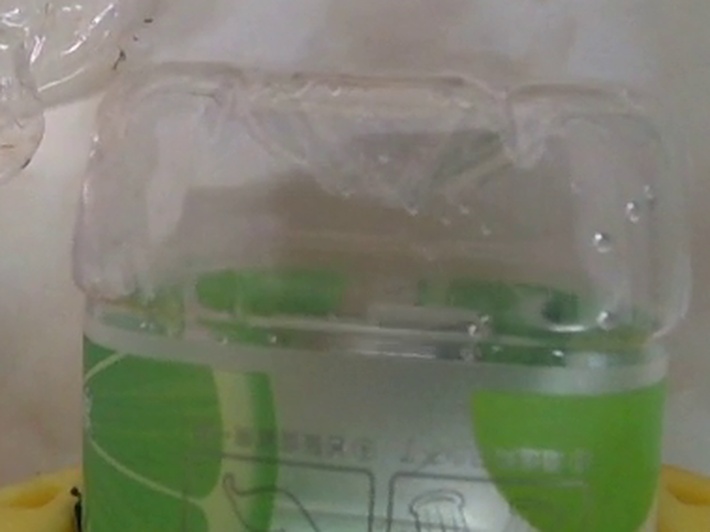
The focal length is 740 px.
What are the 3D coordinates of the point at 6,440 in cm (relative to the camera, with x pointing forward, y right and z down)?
(13.1, -6.1, 3.0)

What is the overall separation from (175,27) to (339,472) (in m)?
0.084

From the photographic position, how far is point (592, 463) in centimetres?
6.4

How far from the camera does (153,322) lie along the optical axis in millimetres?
66

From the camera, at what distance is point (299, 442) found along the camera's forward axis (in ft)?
0.213

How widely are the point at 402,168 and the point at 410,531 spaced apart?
0.107 feet

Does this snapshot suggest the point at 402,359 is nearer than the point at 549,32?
Yes

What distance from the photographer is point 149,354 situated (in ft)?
0.217

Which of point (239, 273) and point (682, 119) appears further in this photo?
point (682, 119)

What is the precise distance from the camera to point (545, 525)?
0.064 metres

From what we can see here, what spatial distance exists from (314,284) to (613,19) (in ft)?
0.245

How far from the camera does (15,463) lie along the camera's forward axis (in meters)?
0.131

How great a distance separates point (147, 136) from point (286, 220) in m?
0.017

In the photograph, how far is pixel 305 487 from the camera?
0.065 m

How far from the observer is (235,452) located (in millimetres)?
65

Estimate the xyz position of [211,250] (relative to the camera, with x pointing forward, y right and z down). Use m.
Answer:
(0.068, -0.013, -0.001)

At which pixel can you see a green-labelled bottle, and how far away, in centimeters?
[370,376], 6.4 centimeters
